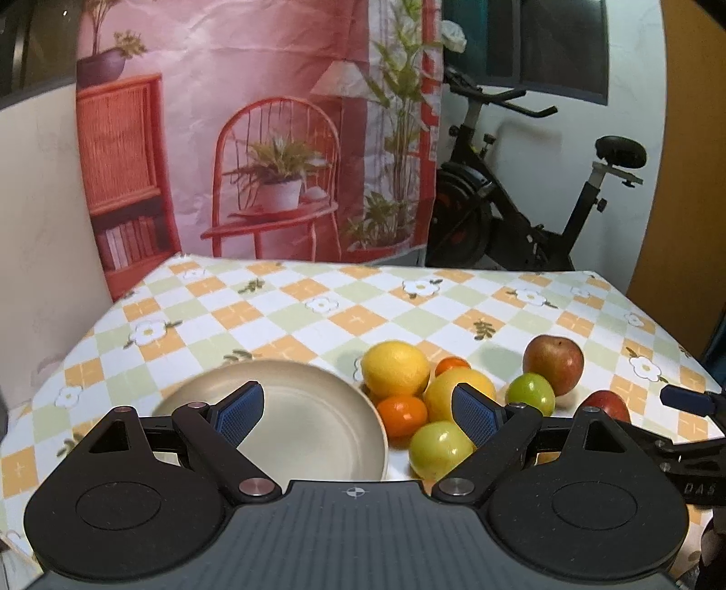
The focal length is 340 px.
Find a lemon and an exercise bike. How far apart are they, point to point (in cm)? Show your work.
Lemon: at (394, 367), depth ≈ 28.8 cm
Exercise bike: at (465, 232), depth ≈ 143.2 cm
Offset across the image ≈ 59.0 cm
Depth offset = 143.2 − 28.8 = 114.4 cm
Straight-line distance = √(offset across the image² + depth offset²) = √(59.0² + 114.4²) = 128.7 cm
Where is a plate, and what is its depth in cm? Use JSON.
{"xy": [318, 429], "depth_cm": 27.4}
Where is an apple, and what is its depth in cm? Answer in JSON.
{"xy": [553, 357], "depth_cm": 28.3}
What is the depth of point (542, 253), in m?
1.195
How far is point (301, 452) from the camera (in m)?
0.253
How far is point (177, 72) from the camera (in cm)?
57.8
